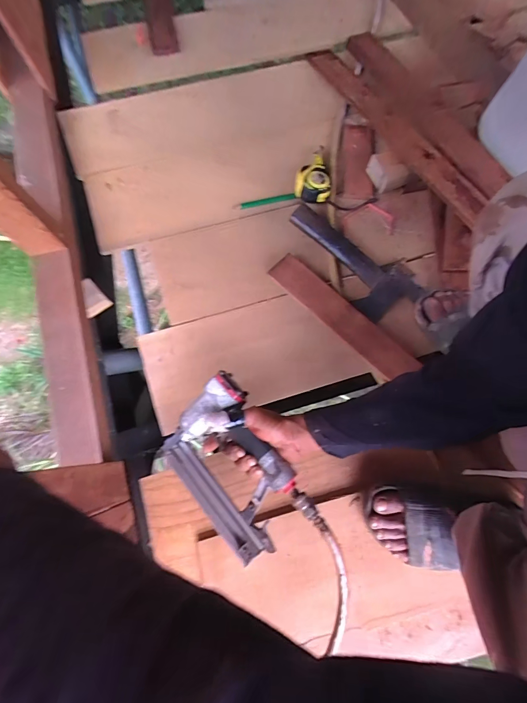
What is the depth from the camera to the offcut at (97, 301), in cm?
66.9
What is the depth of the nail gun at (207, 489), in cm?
51.1
